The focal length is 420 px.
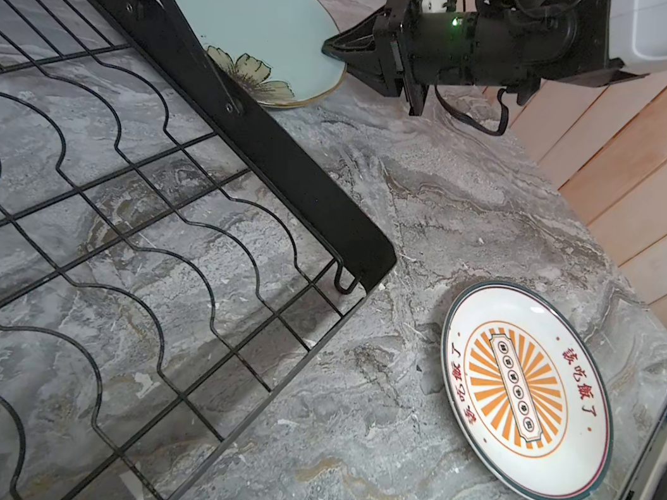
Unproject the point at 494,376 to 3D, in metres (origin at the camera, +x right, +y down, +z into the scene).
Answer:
(0.136, 0.100, 0.335)

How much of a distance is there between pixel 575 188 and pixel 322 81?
0.40 m

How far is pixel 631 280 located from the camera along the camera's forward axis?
548 mm

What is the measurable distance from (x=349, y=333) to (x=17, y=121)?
0.827 ft

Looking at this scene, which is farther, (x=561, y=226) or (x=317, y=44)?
(x=561, y=226)

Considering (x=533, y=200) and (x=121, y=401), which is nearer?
(x=121, y=401)

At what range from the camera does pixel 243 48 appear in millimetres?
441

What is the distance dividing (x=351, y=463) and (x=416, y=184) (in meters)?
0.27

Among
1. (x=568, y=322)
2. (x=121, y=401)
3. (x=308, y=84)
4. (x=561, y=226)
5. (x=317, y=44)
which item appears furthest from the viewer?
(x=561, y=226)

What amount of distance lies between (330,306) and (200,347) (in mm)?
93

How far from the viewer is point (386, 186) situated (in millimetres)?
417

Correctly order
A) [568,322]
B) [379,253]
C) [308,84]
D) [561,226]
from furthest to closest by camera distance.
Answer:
[561,226] > [308,84] > [568,322] > [379,253]

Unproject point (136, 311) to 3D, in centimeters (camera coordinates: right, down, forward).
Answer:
(-11.5, 3.6, 27.5)

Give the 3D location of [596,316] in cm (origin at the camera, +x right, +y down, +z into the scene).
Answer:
(29.6, 7.0, 43.4)

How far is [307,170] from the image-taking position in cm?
30.3

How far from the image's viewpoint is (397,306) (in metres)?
0.35

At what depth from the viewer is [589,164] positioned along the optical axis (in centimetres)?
56.1

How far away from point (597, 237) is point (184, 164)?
54.5 centimetres

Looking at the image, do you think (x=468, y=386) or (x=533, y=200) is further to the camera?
(x=533, y=200)

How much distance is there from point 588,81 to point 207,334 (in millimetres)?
324

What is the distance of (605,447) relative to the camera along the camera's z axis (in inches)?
12.63

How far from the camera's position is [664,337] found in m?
0.46

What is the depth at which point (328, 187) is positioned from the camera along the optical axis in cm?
29.8
